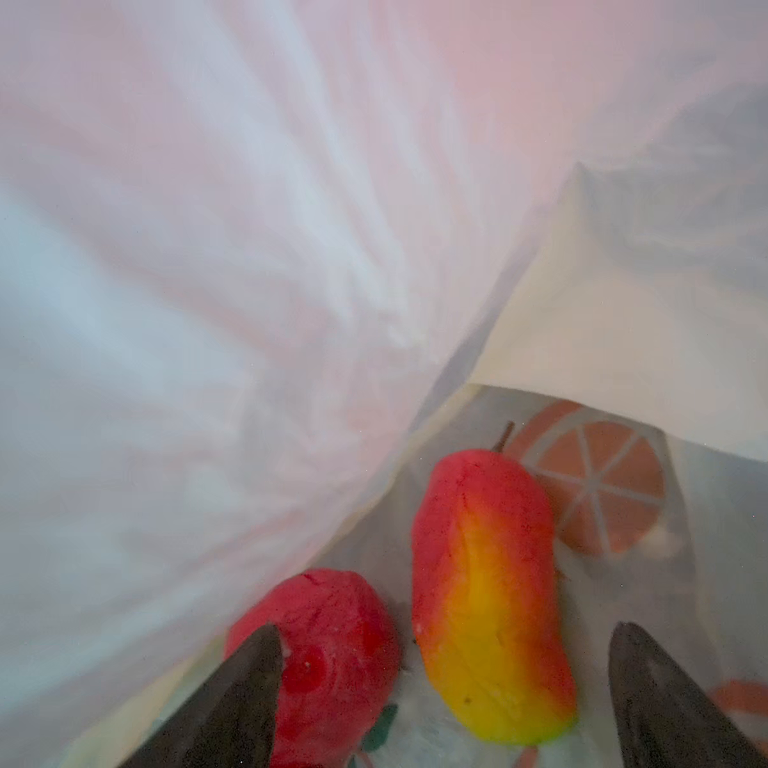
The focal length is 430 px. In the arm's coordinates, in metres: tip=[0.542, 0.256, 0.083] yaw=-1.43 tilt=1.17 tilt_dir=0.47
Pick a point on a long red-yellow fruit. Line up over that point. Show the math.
Long red-yellow fruit: at (485, 612)
Spot straight below the gripper: (525, 653)
Offset right in the image ~ -0.008 m
Offset up in the image ~ 0.009 m
Image right, in the arm's axes = (cos(yaw), sin(yaw)) = (cos(-1.43), sin(-1.43)) = (0.140, -0.990)
Image up, in the arm's axes = (-sin(yaw), cos(yaw)) = (0.990, 0.140)
Move = offset right * image right + offset up * image up = -0.008 * (0.140, -0.990) + 0.009 * (0.990, 0.140) = (0.008, 0.009) m
New position = tip + move = (0.542, 0.256) + (0.008, 0.009) = (0.550, 0.265) m
Distance to move = sqrt(0.008**2 + 0.009**2) = 0.012 m
Lined up before moving (within 0.02 m)? 0.012 < 0.02, so yes
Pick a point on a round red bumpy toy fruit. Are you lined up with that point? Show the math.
Round red bumpy toy fruit: at (328, 612)
Spot straight below the gripper: (525, 653)
Offset right in the image ~ -0.063 m
Offset up in the image ~ 0.013 m
Image right, in the arm's axes = (cos(yaw), sin(yaw)) = (cos(-1.43), sin(-1.43)) = (0.140, -0.990)
Image up, in the arm's axes = (-sin(yaw), cos(yaw)) = (0.990, 0.140)
Move = offset right * image right + offset up * image up = -0.063 * (0.140, -0.990) + 0.013 * (0.990, 0.140) = (0.004, 0.064) m
New position = tip + move = (0.542, 0.256) + (0.004, 0.064) = (0.546, 0.320) m
Distance to move = sqrt(0.004**2 + 0.064**2) = 0.064 m
Lined up (within 0.02 m)? 0.064 >= 0.02, so no
